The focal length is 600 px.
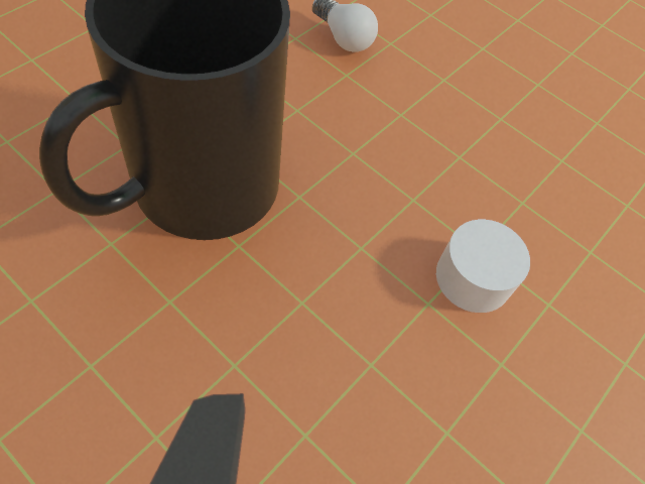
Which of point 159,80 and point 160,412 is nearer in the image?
point 159,80

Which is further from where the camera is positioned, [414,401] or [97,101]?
[414,401]

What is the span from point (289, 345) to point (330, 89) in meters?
0.167

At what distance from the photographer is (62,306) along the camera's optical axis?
0.903 ft

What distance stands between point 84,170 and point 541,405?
256 millimetres

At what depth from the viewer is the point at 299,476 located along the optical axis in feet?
0.811

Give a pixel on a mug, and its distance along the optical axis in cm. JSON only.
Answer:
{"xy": [180, 121], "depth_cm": 22.7}

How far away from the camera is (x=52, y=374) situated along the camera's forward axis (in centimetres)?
25.9

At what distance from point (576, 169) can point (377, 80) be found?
131mm

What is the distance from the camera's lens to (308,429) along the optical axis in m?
0.258

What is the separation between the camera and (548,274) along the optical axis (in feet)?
1.021

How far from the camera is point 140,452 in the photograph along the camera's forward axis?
246mm

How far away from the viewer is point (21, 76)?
1.131 ft

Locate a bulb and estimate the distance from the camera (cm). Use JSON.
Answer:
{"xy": [348, 23], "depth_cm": 36.1}

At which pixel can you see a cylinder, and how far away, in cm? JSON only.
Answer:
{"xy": [482, 265], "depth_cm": 28.1}

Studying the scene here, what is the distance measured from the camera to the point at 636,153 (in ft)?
1.190

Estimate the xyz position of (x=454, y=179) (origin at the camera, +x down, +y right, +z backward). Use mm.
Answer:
(-35, 74, -337)

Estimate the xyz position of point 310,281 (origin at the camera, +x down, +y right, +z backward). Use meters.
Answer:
(0.020, -0.006, -0.295)

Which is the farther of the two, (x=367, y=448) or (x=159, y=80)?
(x=367, y=448)

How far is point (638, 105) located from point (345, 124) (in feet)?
0.638
